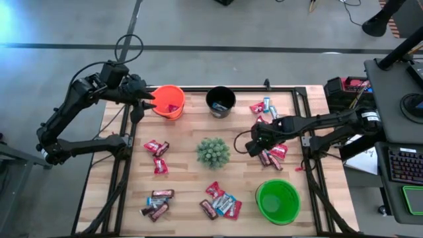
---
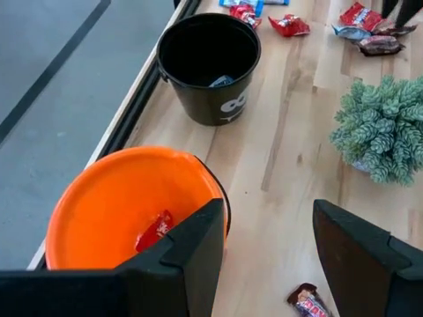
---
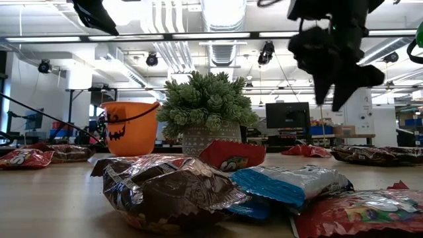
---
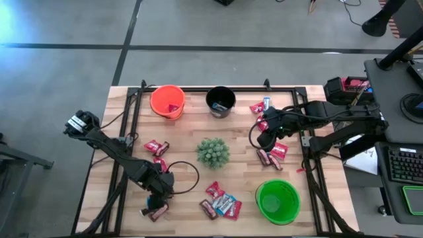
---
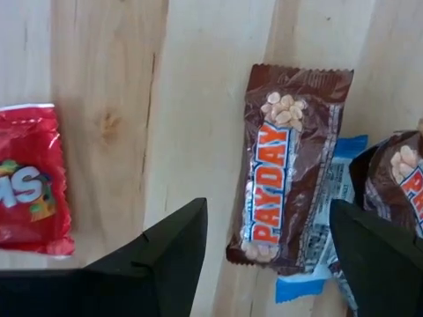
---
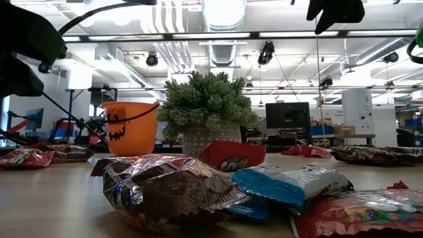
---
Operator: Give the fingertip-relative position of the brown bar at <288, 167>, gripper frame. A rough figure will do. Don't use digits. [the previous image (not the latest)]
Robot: one centimetre right, one centimetre up, two centimetres forward
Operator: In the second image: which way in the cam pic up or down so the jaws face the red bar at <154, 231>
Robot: down
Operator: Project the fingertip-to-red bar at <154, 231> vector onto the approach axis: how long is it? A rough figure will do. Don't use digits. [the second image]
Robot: twenty-two centimetres
